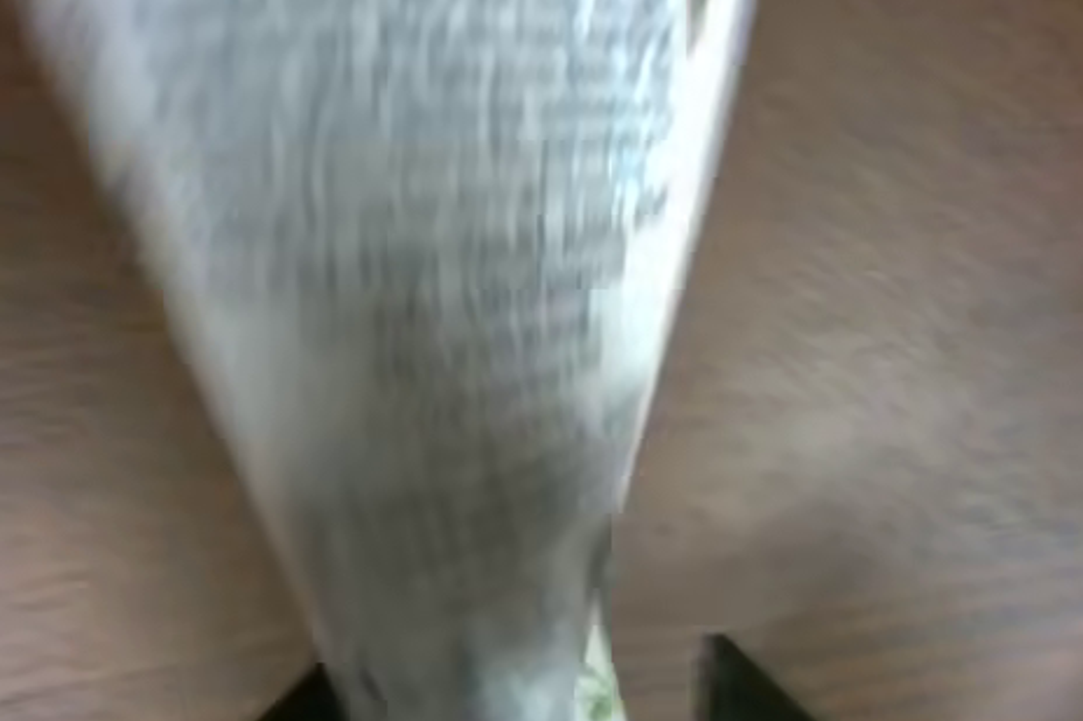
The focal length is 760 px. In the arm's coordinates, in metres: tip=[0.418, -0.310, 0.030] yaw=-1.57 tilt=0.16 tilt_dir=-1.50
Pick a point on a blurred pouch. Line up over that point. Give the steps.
Blurred pouch: at (444, 341)
Where the gripper would land: (528, 679)
Error right in the picture ~ -0.009 m
Error up in the picture ~ 0.042 m
Picture right, in the arm's axes = (cos(yaw), sin(yaw)) = (cos(-1.57), sin(-1.57)) = (0.001, -1.000)
Picture up, in the arm's axes = (-sin(yaw), cos(yaw)) = (1.000, 0.001)
Move = error right * picture right + error up * picture up = -0.009 * (0.001, -1.000) + 0.042 * (1.000, 0.001) = (0.042, 0.009) m
Target = tip + move = (0.418, -0.310) + (0.042, 0.009) = (0.460, -0.301) m
Distance to move = sqrt(0.042**2 + 0.009**2) = 0.043 m
Already lined up (within 0.02 m)? 0.043 >= 0.02, so no
